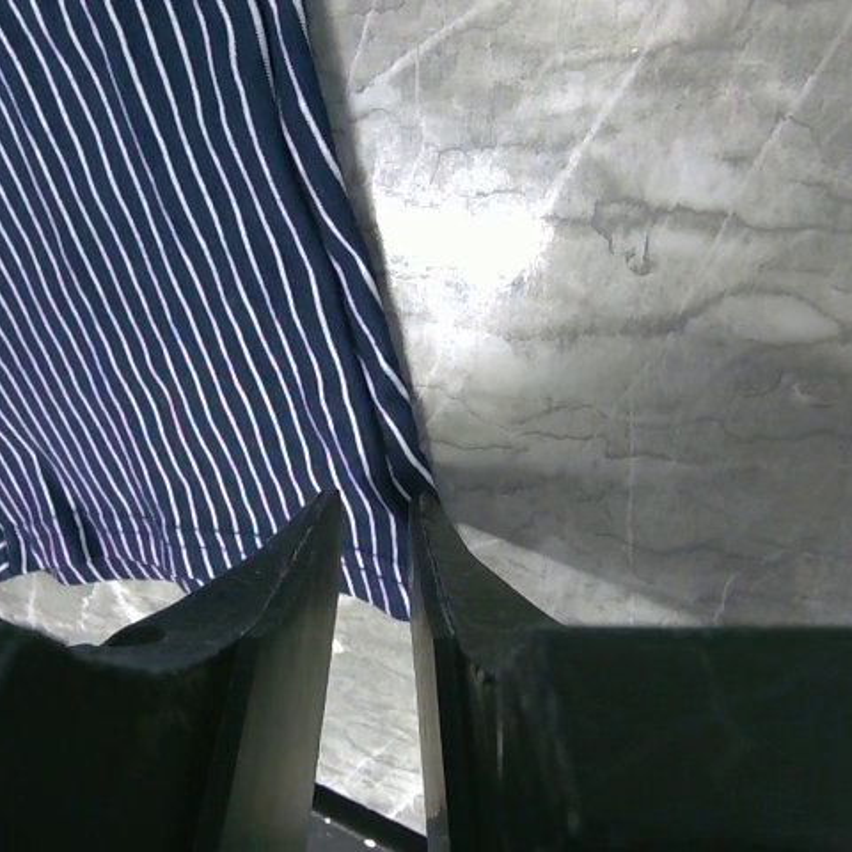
### Tell me the sideways distance I'd have to cover to line up with the striped fabric @ 105,350. I need it in inches.
left: 2.7in

### From the tips of the fingers, how far forward along the approach axis is the striped fabric @ 105,350? I need it in inches.
about 1.8in

